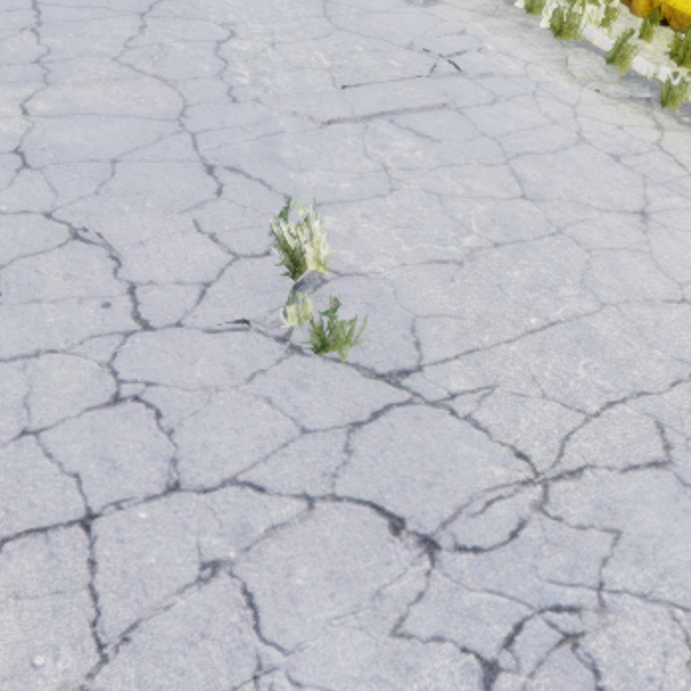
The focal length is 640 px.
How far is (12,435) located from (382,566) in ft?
5.52

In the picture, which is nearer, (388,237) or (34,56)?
(388,237)

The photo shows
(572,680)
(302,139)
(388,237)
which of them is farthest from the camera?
(302,139)

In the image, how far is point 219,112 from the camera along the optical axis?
17.7 feet

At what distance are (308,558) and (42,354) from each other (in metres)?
1.71

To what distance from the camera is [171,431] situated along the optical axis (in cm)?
303

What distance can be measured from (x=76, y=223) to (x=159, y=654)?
2.75 m

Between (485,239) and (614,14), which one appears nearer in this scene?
(485,239)

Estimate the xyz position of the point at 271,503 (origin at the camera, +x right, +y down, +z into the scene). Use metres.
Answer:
(-0.28, 0.65, 2.76)

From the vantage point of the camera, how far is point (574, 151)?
17.1 feet

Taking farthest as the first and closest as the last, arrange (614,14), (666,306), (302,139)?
1. (614,14)
2. (302,139)
3. (666,306)

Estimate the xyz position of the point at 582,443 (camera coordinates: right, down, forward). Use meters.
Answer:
(1.16, 0.48, 2.95)

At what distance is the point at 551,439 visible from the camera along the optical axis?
2.97 m

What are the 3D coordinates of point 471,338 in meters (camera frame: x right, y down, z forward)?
(0.72, -0.04, 3.48)

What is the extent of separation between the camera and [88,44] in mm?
6277

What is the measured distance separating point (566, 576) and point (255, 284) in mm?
2268

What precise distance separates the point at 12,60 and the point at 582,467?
5776 mm

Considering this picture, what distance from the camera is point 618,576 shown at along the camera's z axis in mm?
2470

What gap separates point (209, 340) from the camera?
3.45 m

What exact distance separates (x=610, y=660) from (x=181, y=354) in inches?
93.6

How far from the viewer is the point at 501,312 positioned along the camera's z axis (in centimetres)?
364

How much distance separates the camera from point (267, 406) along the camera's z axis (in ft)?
10.3

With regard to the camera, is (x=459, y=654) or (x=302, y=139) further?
(x=302, y=139)
